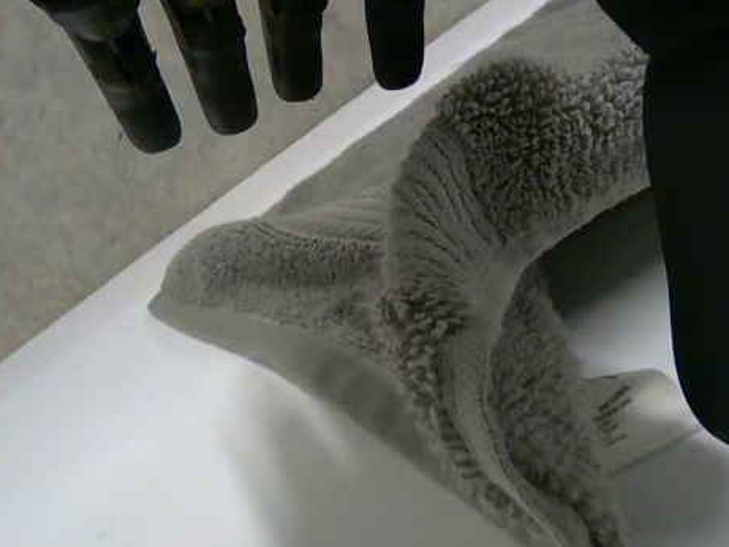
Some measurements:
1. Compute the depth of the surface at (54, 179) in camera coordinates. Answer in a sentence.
Relative to the camera, the surface at (54, 179) sits at a depth of 602 mm.
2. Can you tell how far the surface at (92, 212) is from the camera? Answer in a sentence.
The distance between the camera and the surface at (92, 212) comes out to 619 mm.
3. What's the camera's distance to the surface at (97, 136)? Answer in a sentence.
The distance between the camera and the surface at (97, 136) comes out to 611 mm.
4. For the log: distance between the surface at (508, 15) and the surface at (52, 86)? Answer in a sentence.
The estimated distance from the surface at (52, 86) to the surface at (508, 15) is 459 mm.
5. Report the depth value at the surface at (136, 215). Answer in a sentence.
The distance between the lens and the surface at (136, 215) is 635 mm.
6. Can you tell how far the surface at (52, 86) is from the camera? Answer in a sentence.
The surface at (52, 86) appears at a camera distance of 590 mm.
